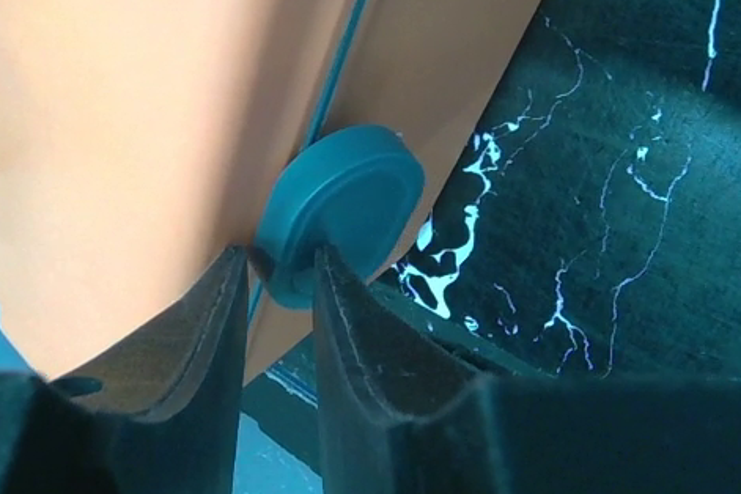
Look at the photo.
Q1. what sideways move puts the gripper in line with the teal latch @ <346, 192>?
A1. 1.5cm right

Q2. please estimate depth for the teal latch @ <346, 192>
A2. 14.2cm

